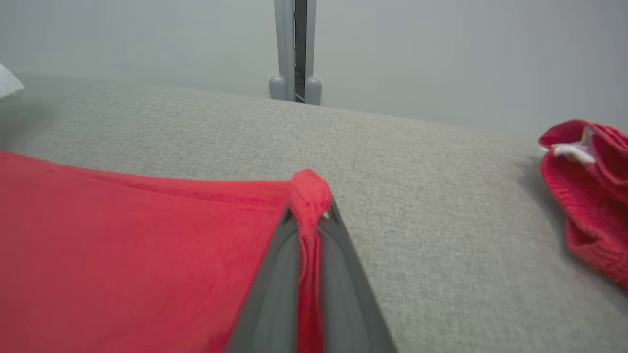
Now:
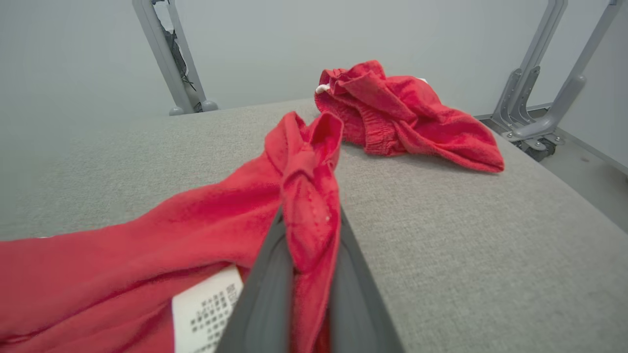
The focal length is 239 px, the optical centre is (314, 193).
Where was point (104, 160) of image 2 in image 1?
[208, 170]
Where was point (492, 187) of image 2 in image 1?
out of view
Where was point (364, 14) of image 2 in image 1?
[560, 21]
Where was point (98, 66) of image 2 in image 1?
[218, 12]
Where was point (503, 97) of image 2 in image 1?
out of view
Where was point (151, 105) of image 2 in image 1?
[258, 69]
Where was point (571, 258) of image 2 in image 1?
out of view
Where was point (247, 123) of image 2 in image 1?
[410, 160]
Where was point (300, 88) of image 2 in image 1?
[431, 92]
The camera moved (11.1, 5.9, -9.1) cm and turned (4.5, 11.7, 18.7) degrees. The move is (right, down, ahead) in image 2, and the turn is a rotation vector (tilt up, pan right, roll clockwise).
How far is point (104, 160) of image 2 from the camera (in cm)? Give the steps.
In image 1: (208, 170)
Lens distortion: too large to triangulate
Estimated depth: about 23.6 cm
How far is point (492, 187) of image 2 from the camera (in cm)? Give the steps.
In image 1: out of view, so can't triangulate
Estimated depth: about 19.5 cm
